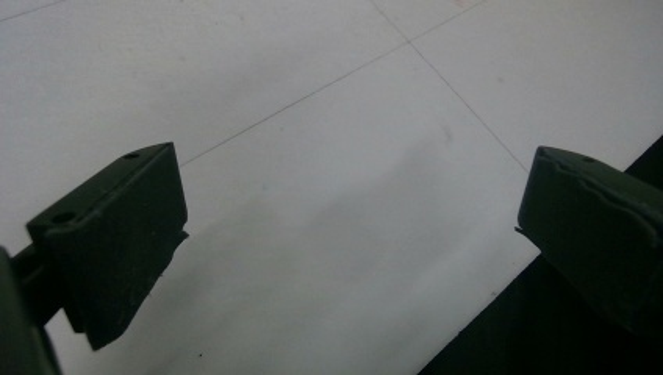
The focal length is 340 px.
Depth to point (480, 282), please.

The camera is 12.6 cm from point (480, 282).

Depth to point (299, 53), please.

The camera is 14.9 cm from point (299, 53).

Depth to point (554, 113), please.

The camera is 16.1 cm from point (554, 113).

Depth to point (2, 130), please.

The camera is 11.8 cm from point (2, 130).

Depth to point (333, 128), please.

The camera is 13.9 cm from point (333, 128).

